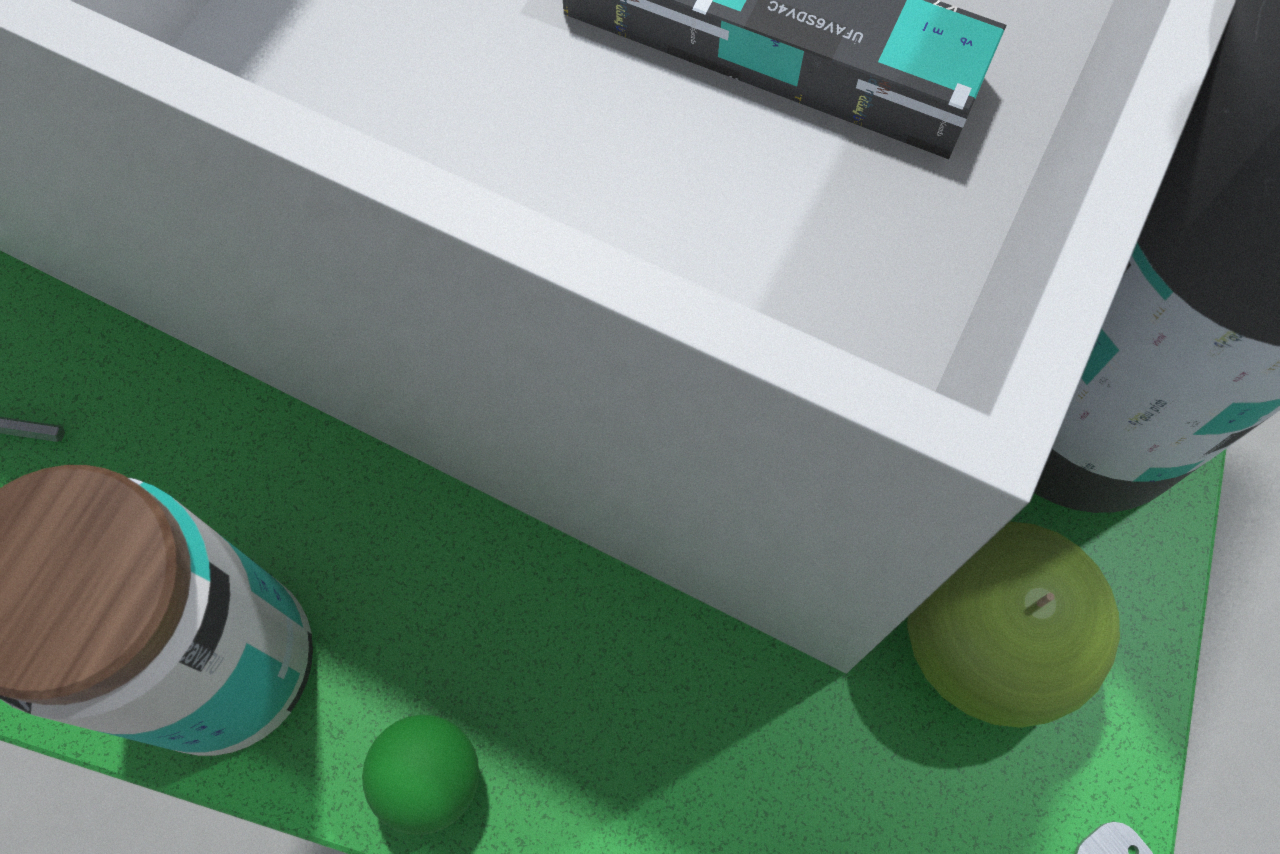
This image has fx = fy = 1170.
Tell me the distance between the camera and the jar at [140, 617]. 30.7cm
Tell me the distance between the camera and the ball at [420, 774]. 38.8cm
Tell me the distance between the camera and the point at [703, 152]. 51.5cm
Tell me the distance between the camera and the point at [517, 723]. 43.2cm
Tell me the distance between the camera and the point at [1042, 44]. 53.5cm
Tell me the distance between the camera and the point at [499, 18]. 54.0cm
If you stretched a string from the jar at [140, 617] straight to the ball at [420, 774], how long would it be? 11.9cm
